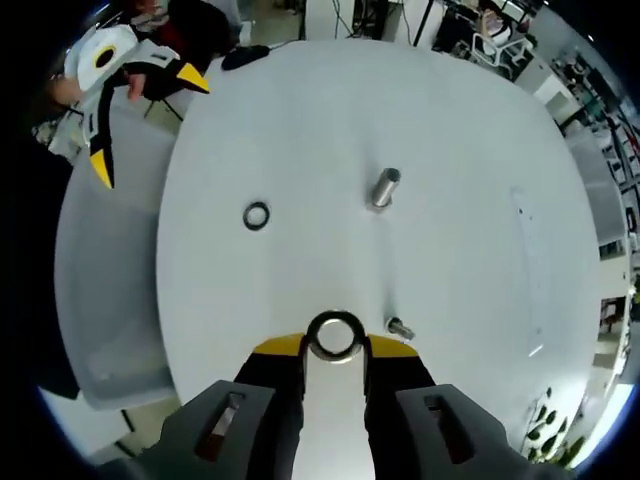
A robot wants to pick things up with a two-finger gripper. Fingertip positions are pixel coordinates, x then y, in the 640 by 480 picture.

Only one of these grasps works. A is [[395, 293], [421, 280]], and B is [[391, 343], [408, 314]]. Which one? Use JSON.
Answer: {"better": "B", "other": "misses"}

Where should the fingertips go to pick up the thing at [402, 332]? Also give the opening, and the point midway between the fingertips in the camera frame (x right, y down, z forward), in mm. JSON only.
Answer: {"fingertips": [[387, 341], [410, 316]], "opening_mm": 35, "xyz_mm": [72, 86, 194]}

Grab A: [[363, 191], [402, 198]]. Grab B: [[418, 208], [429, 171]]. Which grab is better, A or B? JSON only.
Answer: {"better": "A", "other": "misses"}

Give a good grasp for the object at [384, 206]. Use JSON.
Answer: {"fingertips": [[363, 170], [404, 209]]}

